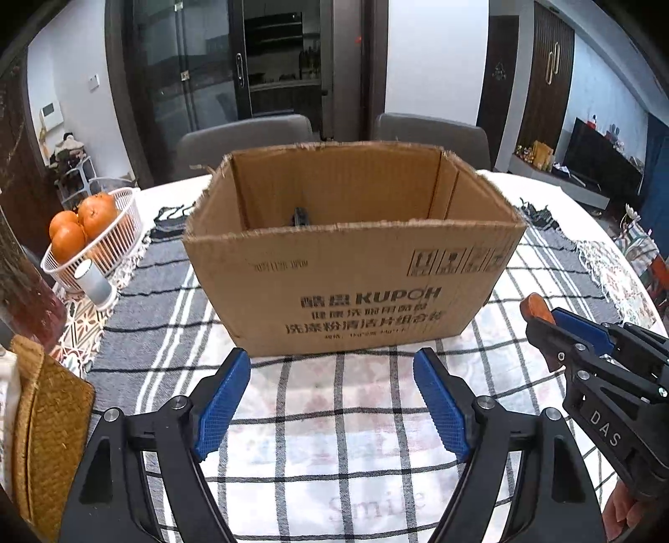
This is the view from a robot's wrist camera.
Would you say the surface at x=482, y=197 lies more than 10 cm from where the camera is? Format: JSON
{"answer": true}
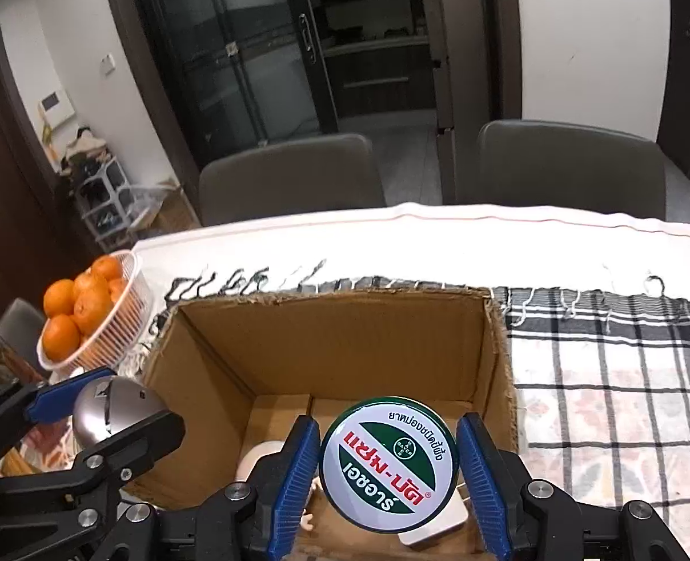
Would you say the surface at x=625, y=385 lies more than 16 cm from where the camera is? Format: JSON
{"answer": true}
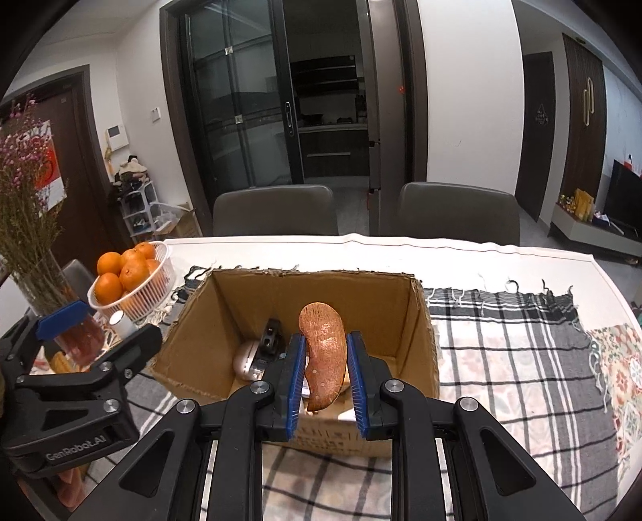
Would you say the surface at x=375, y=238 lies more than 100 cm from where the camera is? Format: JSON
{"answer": false}
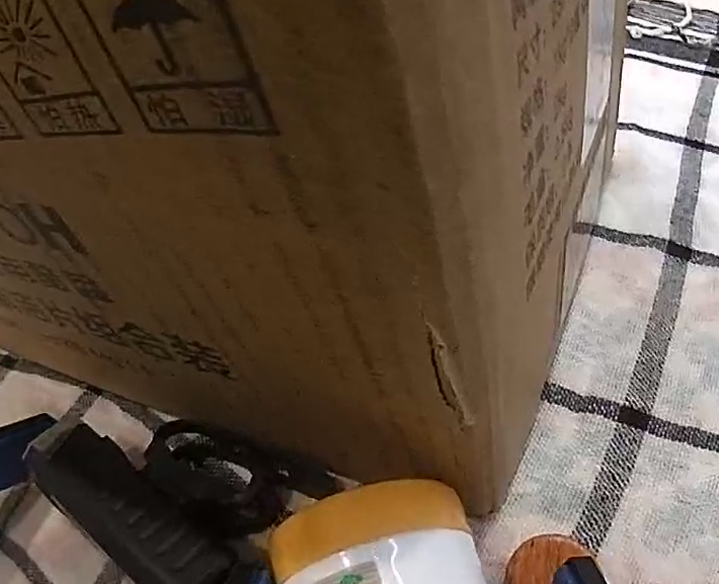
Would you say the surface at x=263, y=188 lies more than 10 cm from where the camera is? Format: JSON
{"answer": false}
